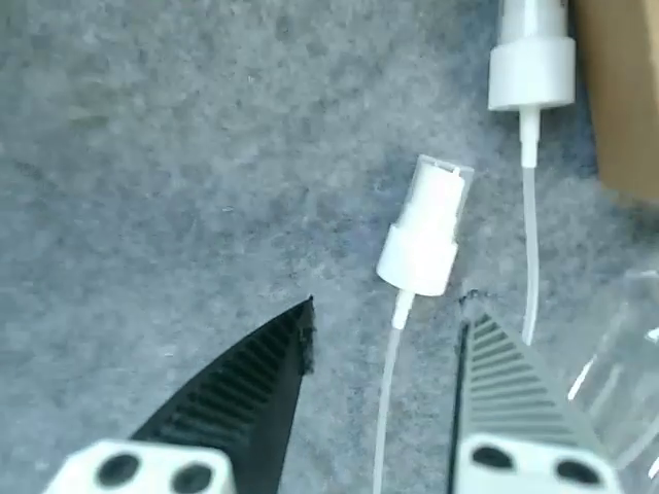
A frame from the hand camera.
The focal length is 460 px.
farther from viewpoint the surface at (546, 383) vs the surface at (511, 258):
surface at (511, 258)
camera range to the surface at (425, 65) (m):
0.15
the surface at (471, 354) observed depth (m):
0.10
